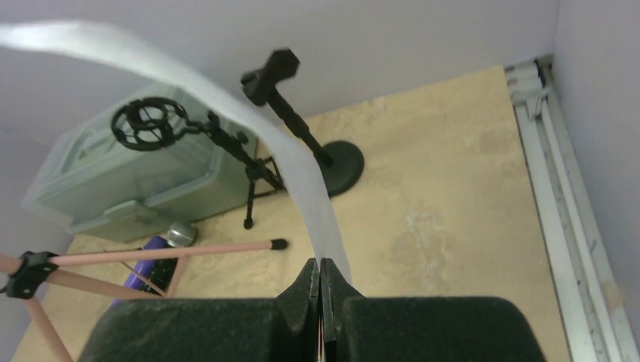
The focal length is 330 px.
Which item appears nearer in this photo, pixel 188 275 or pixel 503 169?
pixel 503 169

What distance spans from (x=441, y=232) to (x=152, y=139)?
0.418 meters

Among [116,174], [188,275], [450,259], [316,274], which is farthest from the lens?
[188,275]

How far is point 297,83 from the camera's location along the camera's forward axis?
0.613 m

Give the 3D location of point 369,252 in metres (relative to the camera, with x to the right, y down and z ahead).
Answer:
(0.062, 0.096, 0.469)

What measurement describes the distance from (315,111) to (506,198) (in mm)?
395

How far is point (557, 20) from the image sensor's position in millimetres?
452

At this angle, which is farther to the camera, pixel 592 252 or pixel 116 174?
pixel 116 174

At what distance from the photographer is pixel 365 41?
522mm

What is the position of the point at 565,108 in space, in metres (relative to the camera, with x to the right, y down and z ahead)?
(0.331, -0.105, 0.447)

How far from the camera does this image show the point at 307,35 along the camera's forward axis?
1.722 ft

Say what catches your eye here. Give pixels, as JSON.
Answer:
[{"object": "white music sheet", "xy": [306, 182]}]

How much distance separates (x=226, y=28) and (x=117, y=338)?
0.587 metres

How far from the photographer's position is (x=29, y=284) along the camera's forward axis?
0.390m

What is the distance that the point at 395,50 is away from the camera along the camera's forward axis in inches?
20.83

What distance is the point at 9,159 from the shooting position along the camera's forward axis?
84.4cm

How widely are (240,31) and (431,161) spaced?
0.371 meters

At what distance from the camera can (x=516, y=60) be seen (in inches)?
20.25
